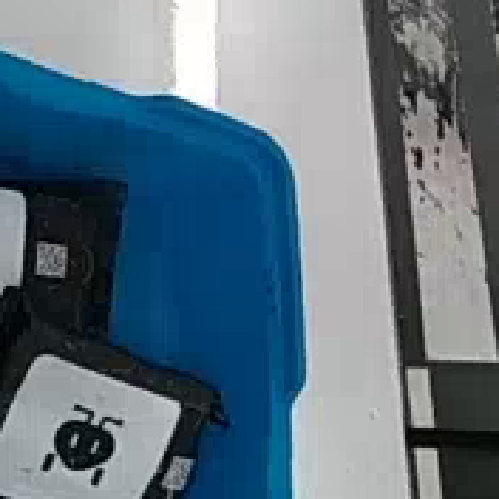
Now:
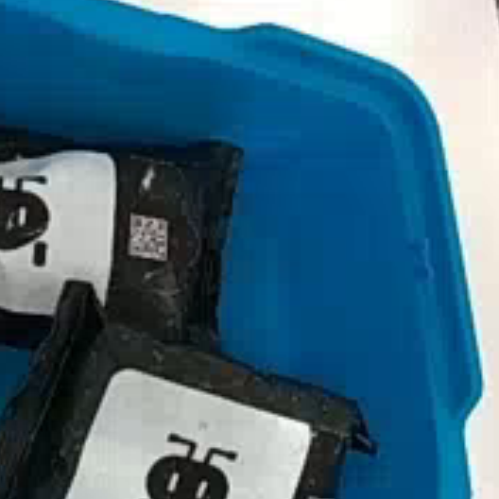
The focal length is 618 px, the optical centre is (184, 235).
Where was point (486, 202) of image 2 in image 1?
[340, 229]
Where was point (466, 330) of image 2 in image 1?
[297, 336]
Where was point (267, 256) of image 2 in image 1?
[157, 267]
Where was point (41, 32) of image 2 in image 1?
out of view
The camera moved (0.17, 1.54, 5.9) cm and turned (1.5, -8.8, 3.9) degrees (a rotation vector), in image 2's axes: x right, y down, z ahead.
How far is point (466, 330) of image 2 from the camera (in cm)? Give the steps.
Same point in image 1: (297, 336)
Lens distortion: small
Corrected for the turn = (297, 336) rotated by (-1.5, 8.8, -3.9) degrees = (407, 346)
Disparity in x = 407 - 466 = -59 px
Pixels from centre = 407 - 184 = 223 px
Depth = (focal length · move right - pixels from centre · move ahead) / disparity = (618 · 0.17 - 223 · 5.9) / (-59) = (105.06 - 1315.7) / (-59) = -1210.64 / (-59) = 20.5 cm
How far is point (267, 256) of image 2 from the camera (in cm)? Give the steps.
Same point in image 1: (157, 267)
Lens distortion: small
Corrected for the turn = (157, 267) rotated by (-1.5, 8.8, -3.9) degrees = (255, 282)
Disparity in y = 282 - 256 = 26 px
Pixels from centre = 282 - 235 = 47 px
Depth = (focal length · move down - pixels from centre · move ahead) / disparity = (618 · 1.54 - 47 · 5.9) / 26 = (951.72 - 277.3) / 26 = 674.42 / 26 = 25.9 cm
